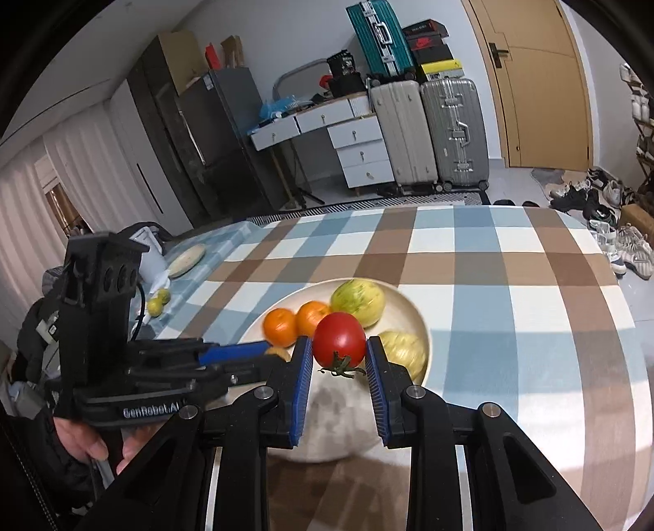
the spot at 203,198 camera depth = 2.53 meters
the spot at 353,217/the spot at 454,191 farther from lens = the spot at 454,191
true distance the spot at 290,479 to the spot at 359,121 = 1.77 meters
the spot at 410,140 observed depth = 1.44 meters
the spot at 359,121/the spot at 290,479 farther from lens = the spot at 359,121
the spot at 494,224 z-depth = 0.33 meters
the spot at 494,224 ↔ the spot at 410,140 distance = 1.37 meters
